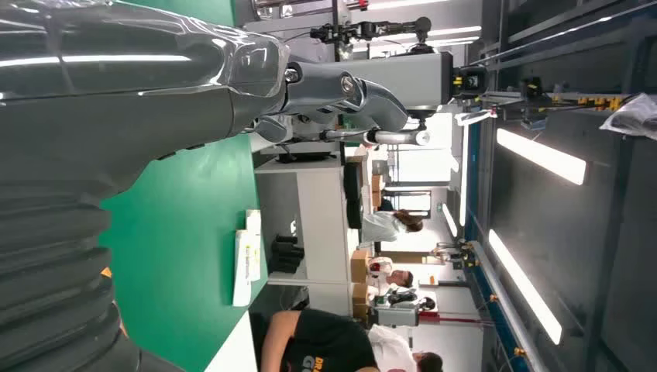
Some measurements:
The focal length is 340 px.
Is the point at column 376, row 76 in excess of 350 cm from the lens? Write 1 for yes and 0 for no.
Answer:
0
